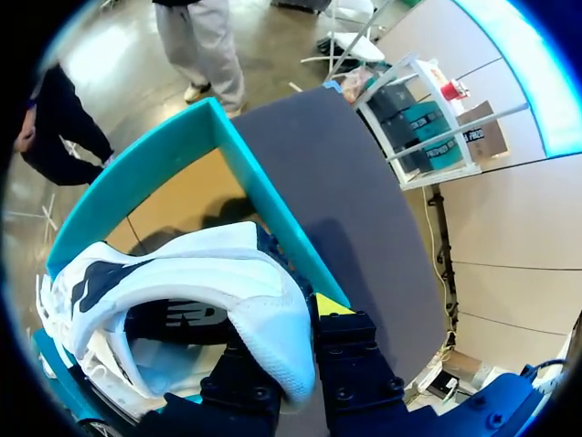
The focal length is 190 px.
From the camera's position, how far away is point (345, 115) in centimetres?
38.7

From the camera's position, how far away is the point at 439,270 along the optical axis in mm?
1483

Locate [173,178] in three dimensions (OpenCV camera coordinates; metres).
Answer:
(-0.202, -0.069, 0.281)

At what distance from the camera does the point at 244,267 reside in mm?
83

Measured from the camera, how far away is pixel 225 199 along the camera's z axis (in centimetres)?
30.5

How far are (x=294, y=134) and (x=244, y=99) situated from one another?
0.979m

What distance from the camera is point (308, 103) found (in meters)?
0.365

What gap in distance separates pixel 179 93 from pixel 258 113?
1218mm

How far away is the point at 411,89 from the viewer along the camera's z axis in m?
1.254

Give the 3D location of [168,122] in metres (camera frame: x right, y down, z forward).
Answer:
(-0.137, -0.107, 0.162)

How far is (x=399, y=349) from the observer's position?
1.295ft

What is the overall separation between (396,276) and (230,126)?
0.449m

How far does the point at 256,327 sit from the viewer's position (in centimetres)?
6.3

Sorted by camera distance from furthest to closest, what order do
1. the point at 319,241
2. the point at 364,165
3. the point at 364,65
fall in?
1. the point at 364,65
2. the point at 364,165
3. the point at 319,241

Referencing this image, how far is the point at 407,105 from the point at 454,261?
5.134 feet

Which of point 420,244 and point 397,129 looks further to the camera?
point 397,129

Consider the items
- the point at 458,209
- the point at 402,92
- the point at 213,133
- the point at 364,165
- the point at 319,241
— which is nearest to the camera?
the point at 213,133

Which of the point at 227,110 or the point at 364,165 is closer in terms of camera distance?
the point at 364,165

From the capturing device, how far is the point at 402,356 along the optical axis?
0.398 metres

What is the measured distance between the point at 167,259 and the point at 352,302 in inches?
14.60

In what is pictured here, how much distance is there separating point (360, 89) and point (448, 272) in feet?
6.508

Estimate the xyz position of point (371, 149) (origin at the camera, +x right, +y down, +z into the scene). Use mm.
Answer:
(183, -161, 398)

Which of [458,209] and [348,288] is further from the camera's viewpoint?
[458,209]
